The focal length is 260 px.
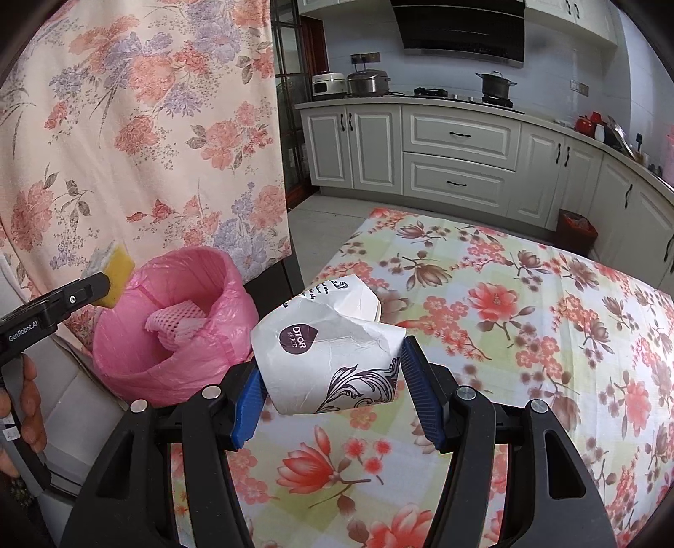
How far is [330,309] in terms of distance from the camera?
0.11 meters

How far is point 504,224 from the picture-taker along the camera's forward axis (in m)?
1.44

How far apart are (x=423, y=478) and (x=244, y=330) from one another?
0.23m

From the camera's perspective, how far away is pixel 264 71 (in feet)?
1.52

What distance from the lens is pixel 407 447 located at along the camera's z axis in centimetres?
19.4

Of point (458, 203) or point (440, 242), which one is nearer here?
point (440, 242)

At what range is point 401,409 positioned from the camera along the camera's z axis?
0.22m

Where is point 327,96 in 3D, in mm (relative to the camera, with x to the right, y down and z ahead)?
(-87, -1378, 1620)

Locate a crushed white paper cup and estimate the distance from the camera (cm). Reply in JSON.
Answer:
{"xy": [324, 354], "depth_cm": 9.8}

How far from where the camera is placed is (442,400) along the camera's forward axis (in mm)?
71

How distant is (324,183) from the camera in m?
1.97

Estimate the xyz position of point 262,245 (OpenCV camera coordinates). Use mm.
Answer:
(-204, -89, 675)

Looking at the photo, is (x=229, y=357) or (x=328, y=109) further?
(x=328, y=109)

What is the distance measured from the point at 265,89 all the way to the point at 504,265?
64.3 cm

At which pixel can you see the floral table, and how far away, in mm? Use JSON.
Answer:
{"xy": [527, 321], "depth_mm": 271}

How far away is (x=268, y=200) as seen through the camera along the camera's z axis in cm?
64.9

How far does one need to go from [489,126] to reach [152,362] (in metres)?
1.74

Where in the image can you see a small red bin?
(577, 228)

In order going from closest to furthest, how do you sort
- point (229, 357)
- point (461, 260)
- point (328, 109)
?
point (229, 357), point (461, 260), point (328, 109)

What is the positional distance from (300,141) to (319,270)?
1.28m
